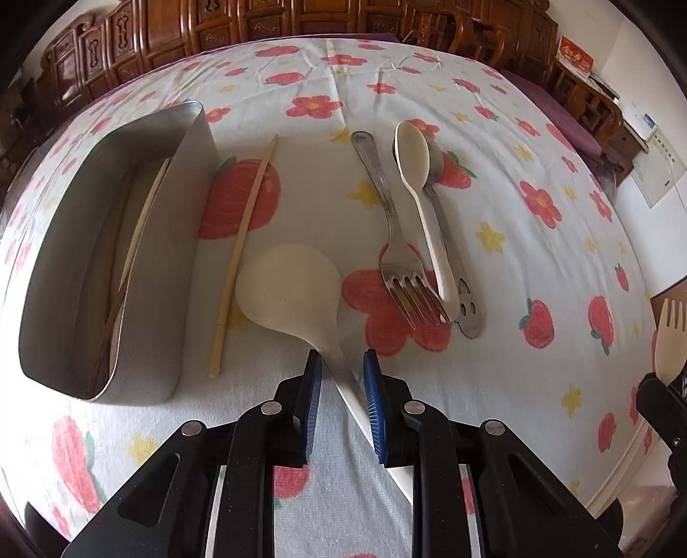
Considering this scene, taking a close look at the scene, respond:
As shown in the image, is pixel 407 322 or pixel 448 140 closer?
pixel 407 322

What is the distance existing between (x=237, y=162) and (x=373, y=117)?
0.438 feet

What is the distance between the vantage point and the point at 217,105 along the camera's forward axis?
0.721ft

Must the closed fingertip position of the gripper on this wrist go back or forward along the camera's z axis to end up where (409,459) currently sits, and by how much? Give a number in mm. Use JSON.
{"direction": "back", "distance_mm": 66}

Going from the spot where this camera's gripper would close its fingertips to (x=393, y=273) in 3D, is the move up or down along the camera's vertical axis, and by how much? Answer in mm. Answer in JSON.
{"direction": "up", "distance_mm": 46}

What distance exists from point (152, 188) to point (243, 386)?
0.579 ft

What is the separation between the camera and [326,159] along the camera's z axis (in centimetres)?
18.3

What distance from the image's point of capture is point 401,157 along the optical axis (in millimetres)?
169

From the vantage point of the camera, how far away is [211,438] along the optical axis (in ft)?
0.218

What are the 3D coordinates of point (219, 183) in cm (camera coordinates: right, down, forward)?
(-9.2, -8.2, 17.1)

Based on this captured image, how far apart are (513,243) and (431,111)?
176mm

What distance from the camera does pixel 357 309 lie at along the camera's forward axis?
140mm

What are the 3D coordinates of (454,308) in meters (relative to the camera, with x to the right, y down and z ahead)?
(0.062, 0.009, 0.138)

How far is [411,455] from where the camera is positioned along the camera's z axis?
6.4 cm

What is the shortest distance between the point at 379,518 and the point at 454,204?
206mm

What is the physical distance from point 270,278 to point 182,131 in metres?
0.156

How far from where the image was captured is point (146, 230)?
92mm

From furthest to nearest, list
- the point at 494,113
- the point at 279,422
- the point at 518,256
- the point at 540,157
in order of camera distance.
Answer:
the point at 494,113
the point at 540,157
the point at 518,256
the point at 279,422

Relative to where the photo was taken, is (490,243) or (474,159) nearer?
(490,243)

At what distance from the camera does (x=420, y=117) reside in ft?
0.722

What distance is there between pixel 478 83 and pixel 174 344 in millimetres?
532

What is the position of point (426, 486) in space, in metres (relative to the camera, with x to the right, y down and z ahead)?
(0.020, 0.046, 0.048)

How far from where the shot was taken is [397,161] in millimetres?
180

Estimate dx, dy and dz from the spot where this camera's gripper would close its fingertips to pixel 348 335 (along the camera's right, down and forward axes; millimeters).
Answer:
(3, -13, 4)

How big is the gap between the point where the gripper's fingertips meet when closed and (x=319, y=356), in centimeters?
1.5

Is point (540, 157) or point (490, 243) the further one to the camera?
point (540, 157)

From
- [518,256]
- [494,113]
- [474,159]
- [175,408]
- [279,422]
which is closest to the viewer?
[279,422]
